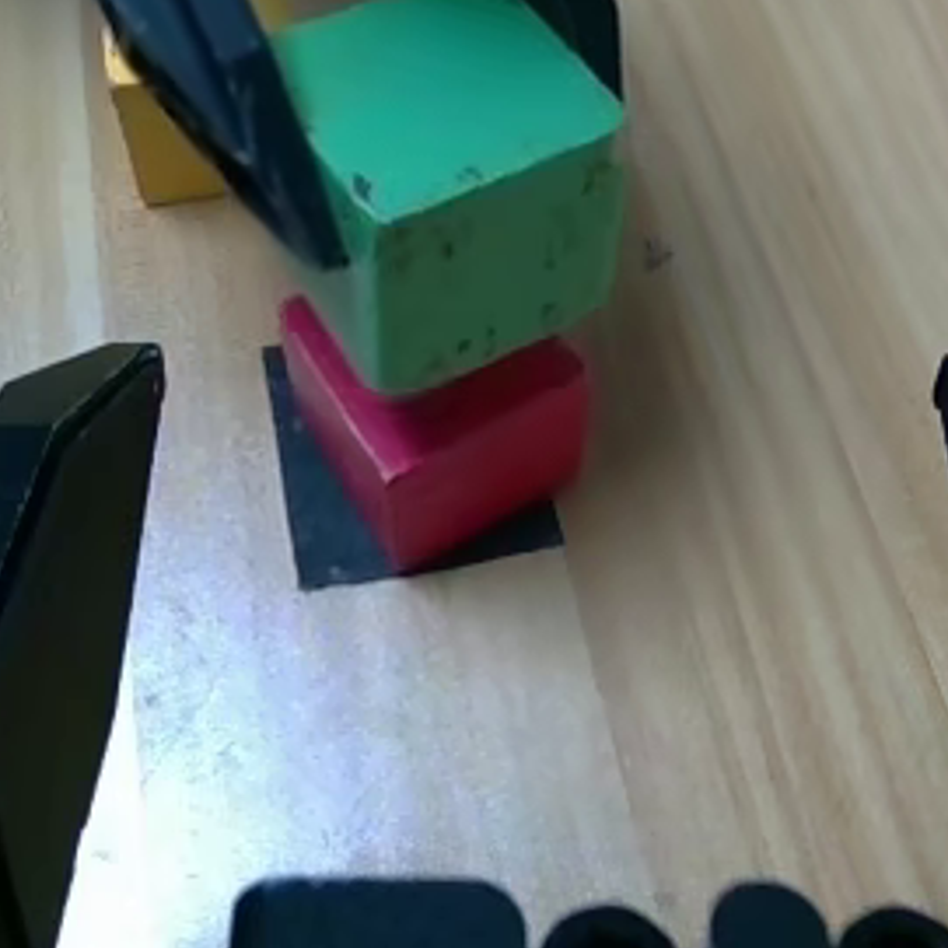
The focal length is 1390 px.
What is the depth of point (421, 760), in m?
0.234
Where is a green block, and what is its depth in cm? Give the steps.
Position in the image: (449, 180)
Edge pixels: (333, 214), (622, 118)
Size in pixels = sqrt((622 - 333)^2 + (214 - 118)^2) = 305 px
Actual size ≈ 4.3 cm
Distance from the camera = focal length * actual size / size in pixels = 1390 * 4.3 / 305 = 19.6 cm
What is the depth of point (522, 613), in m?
0.248
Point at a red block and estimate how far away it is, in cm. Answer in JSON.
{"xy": [435, 428], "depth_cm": 22.7}
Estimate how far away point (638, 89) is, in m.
0.317
